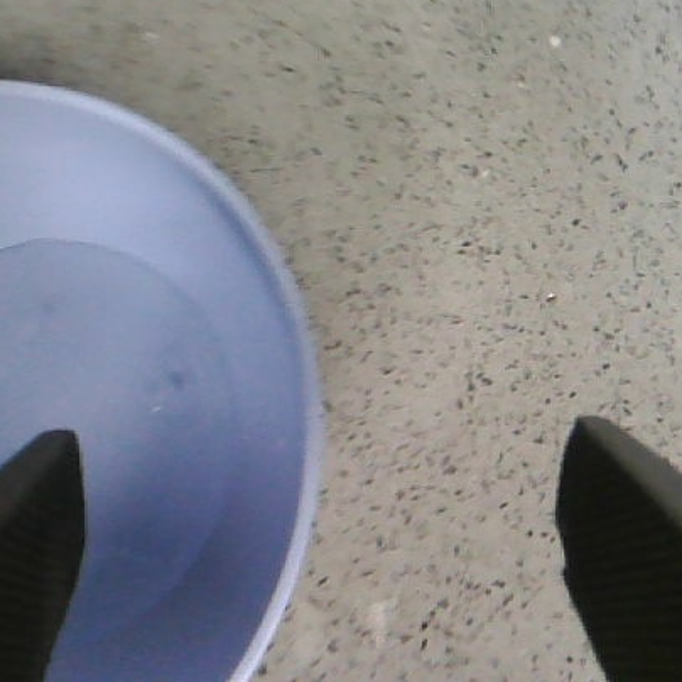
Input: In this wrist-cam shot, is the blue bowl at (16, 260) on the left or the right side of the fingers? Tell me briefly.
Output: Should be left.
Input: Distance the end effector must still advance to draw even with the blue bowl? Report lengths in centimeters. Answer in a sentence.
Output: I'd say 11.6 centimeters.
